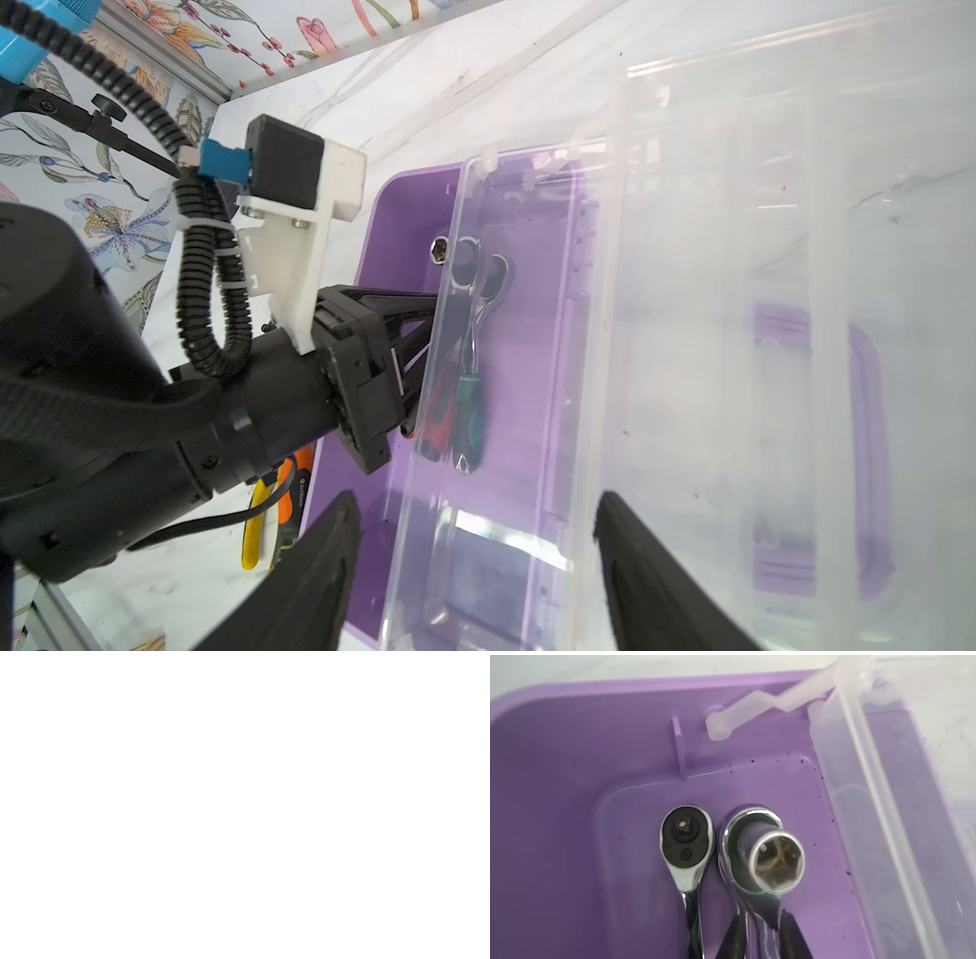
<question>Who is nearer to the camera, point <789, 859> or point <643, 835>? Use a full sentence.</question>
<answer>Depth-wise, of point <789, 859> and point <643, 835>, the nearer is point <789, 859>.</answer>
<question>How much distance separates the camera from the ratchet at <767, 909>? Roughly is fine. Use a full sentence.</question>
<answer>The estimated depth of the ratchet at <767, 909> from the camera is 97mm.</answer>
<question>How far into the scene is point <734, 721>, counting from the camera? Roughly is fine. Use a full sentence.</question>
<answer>The distance from the camera to point <734, 721> is 86mm.</answer>
